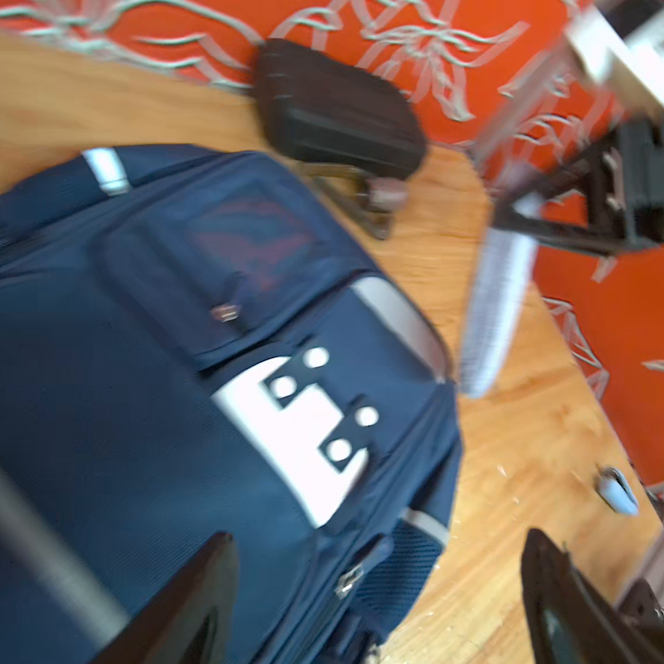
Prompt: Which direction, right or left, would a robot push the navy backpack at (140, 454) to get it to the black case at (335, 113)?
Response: right

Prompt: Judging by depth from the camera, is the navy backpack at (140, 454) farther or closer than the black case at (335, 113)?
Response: closer

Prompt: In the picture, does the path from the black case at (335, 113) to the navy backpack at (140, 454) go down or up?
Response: down

